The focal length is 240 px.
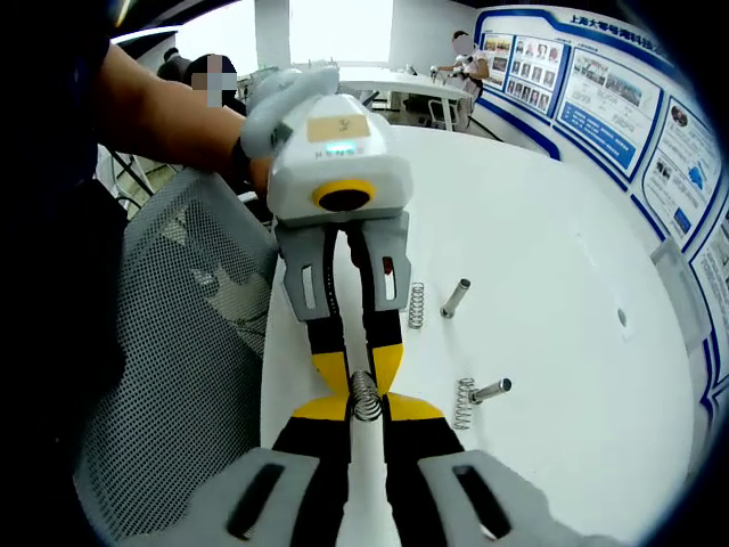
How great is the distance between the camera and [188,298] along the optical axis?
0.180 metres

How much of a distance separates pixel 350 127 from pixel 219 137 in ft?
0.567

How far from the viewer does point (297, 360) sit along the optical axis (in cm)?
22.2

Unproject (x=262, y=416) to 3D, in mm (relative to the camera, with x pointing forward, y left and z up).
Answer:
(186, 100, -126)

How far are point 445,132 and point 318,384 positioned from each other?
0.754 metres

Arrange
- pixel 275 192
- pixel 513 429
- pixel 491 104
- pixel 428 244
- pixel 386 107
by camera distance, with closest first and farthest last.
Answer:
pixel 275 192 → pixel 513 429 → pixel 428 244 → pixel 491 104 → pixel 386 107

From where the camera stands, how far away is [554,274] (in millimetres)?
305

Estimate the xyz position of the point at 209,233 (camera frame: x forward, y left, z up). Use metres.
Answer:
(0.215, 0.172, 0.053)

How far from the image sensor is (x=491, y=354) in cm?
23.1

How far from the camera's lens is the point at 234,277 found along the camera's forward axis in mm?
245

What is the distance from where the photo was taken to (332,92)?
92 mm

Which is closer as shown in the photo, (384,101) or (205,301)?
(205,301)

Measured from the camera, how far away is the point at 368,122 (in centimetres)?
8.4

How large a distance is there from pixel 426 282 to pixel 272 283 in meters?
0.185

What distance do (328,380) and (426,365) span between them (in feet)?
0.385

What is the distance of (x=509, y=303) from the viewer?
0.885 ft

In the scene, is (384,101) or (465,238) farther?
(384,101)

